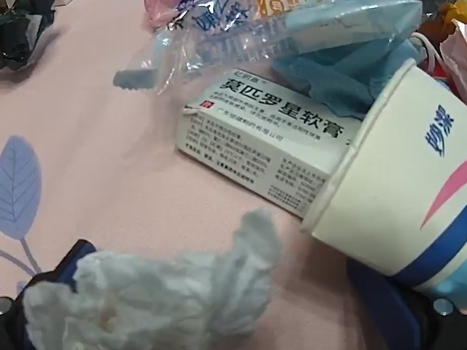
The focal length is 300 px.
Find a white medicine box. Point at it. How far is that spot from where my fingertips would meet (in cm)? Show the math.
Where the fingertips would meet: pixel (220, 237), depth ~ 13.1 cm
White medicine box: pixel (262, 137), depth ~ 12.0 cm
Forward = object depth - fingertip depth = 12.0 - 13.1 = -1.1 cm
Right of the fingertips ~ 1.7 cm
Down from the fingertips ~ -4.3 cm
Total distance = sqrt(forward**2 + right**2 + down**2) = sqrt((-1.1)**2 + 1.7**2 + (-4.3)**2) = 4.8 cm
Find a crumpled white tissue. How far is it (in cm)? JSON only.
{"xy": [154, 313], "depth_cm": 6.5}
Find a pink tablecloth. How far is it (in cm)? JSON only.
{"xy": [115, 147], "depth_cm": 14.8}
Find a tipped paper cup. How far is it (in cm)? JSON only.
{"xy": [439, 201], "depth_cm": 6.9}
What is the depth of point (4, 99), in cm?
17.6
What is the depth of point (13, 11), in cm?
16.7
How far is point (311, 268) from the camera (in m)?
0.112
